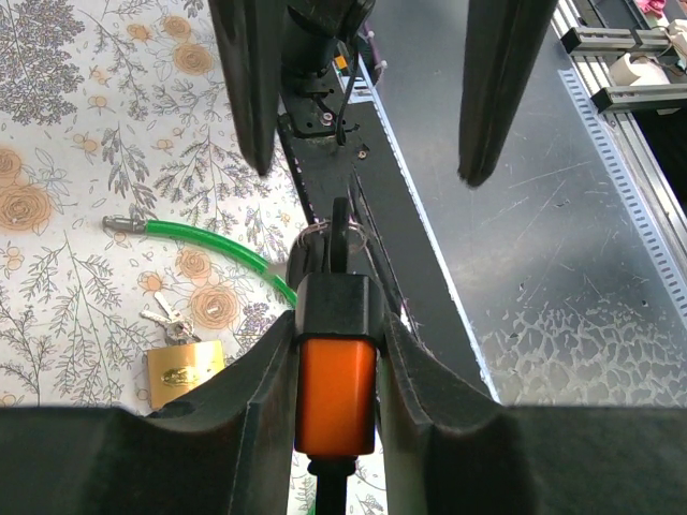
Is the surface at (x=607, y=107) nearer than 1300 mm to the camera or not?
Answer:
Yep
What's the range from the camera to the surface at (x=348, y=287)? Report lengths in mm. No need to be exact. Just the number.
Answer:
111
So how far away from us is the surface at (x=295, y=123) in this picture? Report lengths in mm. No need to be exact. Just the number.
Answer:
479
